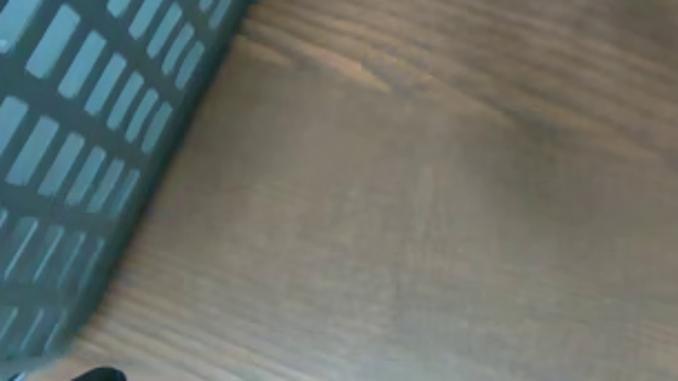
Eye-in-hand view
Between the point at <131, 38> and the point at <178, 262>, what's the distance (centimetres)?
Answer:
roughly 14.7 centimeters
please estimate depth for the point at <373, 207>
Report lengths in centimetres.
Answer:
roughly 40.8 centimeters
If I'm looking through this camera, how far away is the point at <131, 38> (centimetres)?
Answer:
roughly 31.6 centimeters
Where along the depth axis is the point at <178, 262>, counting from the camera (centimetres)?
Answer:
roughly 42.1 centimeters
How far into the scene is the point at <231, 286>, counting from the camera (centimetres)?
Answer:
roughly 41.2 centimeters
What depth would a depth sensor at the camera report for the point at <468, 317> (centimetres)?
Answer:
roughly 38.6 centimeters
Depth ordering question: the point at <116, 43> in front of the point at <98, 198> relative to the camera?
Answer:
yes
